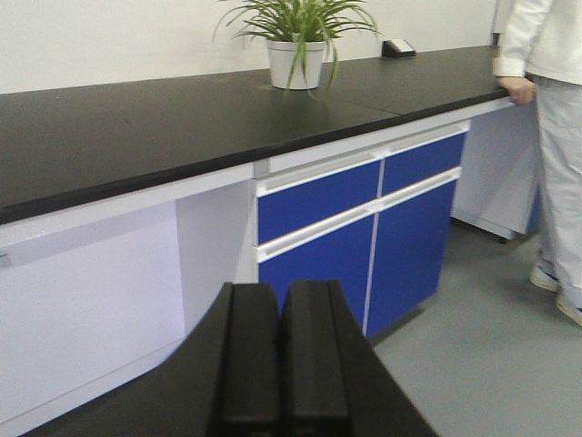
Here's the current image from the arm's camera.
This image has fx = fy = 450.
nearer item, point (275, 334) vs point (479, 22) ... Point (275, 334).
depth reading for point (213, 75) ... 150.8 cm.
real distance point (275, 334) to point (122, 404) ... 3.6 cm.
range point (213, 75) to point (479, 22) ... 172.8 cm.
